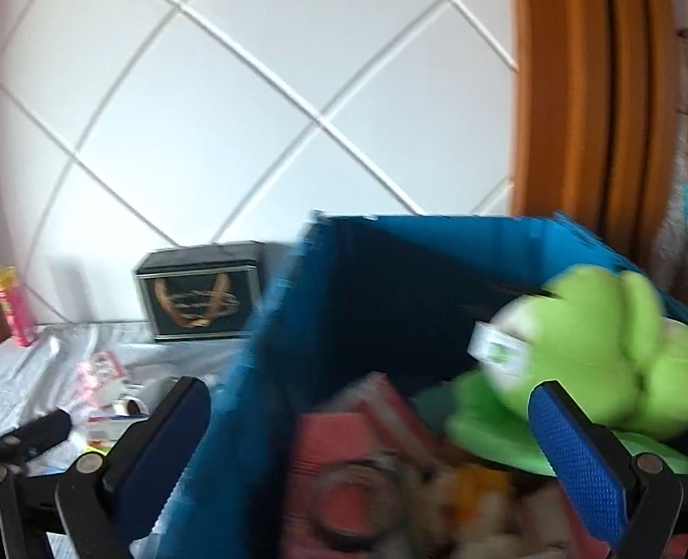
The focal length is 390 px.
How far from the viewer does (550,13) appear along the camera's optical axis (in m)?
0.581

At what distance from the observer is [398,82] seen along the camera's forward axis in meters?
0.737

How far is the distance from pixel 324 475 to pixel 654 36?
3.626 ft

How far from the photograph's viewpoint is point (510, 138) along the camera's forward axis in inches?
31.67

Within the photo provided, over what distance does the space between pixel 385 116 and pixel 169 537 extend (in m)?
0.803

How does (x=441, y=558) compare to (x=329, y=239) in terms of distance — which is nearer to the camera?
(x=441, y=558)

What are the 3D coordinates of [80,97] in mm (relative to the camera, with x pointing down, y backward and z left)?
(-408, -659, 613)

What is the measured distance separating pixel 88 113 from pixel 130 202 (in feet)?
0.790

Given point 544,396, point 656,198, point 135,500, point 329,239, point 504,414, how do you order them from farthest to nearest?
point 656,198, point 329,239, point 504,414, point 544,396, point 135,500

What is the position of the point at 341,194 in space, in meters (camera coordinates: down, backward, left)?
(-0.185, -0.830, 0.006)

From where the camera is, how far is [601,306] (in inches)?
7.72

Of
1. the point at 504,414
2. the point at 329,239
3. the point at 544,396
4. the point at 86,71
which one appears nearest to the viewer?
the point at 544,396

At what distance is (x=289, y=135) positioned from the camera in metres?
0.766

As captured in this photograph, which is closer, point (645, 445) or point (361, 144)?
point (645, 445)

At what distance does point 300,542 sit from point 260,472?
0.184ft

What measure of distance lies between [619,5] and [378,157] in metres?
0.705

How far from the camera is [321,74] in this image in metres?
0.717

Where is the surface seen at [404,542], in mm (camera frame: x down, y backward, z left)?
(149, -180, -32)

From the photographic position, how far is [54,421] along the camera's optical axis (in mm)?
155

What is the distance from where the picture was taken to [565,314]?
203 mm

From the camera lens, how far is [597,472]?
0.213 feet

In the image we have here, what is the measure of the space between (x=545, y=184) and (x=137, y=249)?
3.112ft

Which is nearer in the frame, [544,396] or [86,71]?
[544,396]
